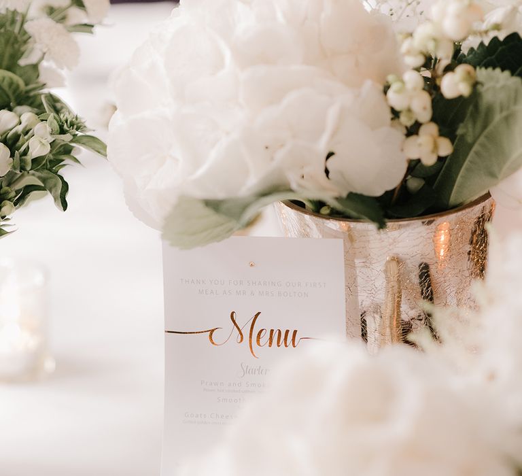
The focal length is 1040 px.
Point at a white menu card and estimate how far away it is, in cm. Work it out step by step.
Position in the image: (239, 326)
Endpoints: (162, 473), (304, 239)
Apparent size = √((304 − 162)² + (473 − 239)²) = 274 px
Physical size ≈ 17.0 cm
Depth = focal length × physical size / apparent size = 1040 × 17.0 / 274 = 64.5 cm
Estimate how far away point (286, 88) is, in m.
0.554
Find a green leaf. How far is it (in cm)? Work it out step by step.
Position in the image: (215, 218)
Endpoints: (163, 233), (298, 194)
Apparent size = √((298 − 163)² + (233 − 194)²) = 141 px
Physical size ≈ 7.7 cm
Depth = focal length × physical size / apparent size = 1040 × 7.7 / 141 = 56.8 cm
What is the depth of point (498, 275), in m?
0.446
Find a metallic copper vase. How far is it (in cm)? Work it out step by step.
Position in the image: (402, 265)
Endpoints: (286, 234), (486, 261)
Apparent size = √((486 − 286)² + (261 − 234)²) = 202 px
Physical size ≈ 11.9 cm
Depth = focal length × physical size / apparent size = 1040 × 11.9 / 202 = 61.3 cm
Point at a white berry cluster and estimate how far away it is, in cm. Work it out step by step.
Position in the image: (410, 98)
Endpoints: (397, 76), (421, 123)
Apparent size = √((421 − 397)² + (123 − 76)²) = 53 px
Physical size ≈ 2.7 cm
Depth = focal length × physical size / apparent size = 1040 × 2.7 / 53 = 53.0 cm
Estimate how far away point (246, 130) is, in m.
0.546
